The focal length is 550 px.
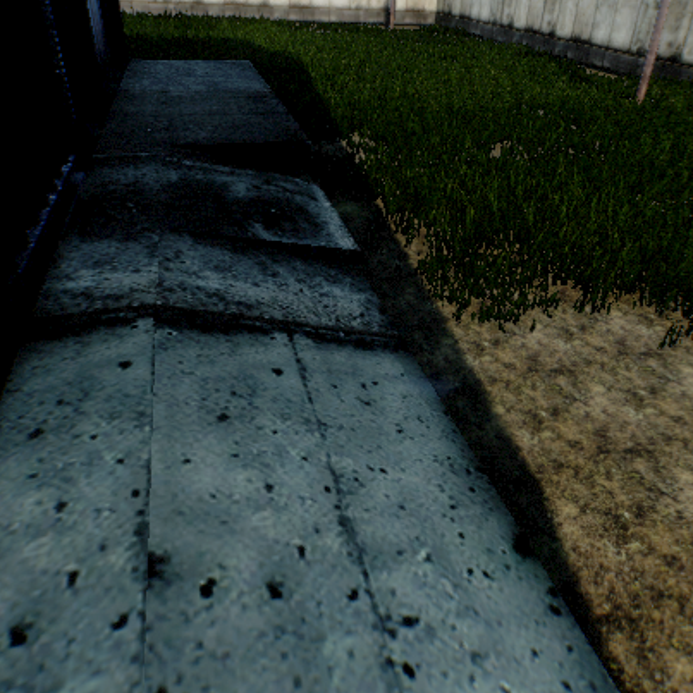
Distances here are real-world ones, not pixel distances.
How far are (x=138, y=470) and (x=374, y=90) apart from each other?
1211 centimetres

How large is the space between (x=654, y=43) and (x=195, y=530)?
1564 centimetres

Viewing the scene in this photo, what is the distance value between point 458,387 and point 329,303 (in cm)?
154

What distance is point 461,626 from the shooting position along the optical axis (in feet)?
9.57

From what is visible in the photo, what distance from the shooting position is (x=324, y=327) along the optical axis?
5.01 metres

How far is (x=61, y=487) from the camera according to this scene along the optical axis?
120 inches

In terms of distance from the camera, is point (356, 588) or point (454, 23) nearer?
point (356, 588)

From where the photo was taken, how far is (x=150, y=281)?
15.6 ft

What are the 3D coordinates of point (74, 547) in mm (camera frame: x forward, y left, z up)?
(2768, 1245, -908)

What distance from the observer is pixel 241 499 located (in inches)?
124

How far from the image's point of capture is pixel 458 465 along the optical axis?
3.98m

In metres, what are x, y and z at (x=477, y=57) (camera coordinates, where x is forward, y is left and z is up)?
(20.24, -5.15, 11.42)

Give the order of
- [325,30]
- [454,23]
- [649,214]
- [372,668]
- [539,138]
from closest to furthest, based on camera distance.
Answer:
[372,668]
[649,214]
[539,138]
[325,30]
[454,23]

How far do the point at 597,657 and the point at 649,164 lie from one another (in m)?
9.19

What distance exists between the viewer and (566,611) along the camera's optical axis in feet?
10.5

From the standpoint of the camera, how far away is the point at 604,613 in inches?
126

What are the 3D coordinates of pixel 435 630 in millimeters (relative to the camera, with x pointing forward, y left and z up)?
(2859, -451, -1375)

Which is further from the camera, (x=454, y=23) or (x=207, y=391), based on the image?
(x=454, y=23)

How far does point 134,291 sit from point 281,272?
5.00 ft

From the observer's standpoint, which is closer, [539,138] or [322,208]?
[322,208]

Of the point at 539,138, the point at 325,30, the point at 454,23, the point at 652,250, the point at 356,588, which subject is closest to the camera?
the point at 356,588

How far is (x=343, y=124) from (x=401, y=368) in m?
7.51

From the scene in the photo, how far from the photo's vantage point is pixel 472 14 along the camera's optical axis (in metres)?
28.7
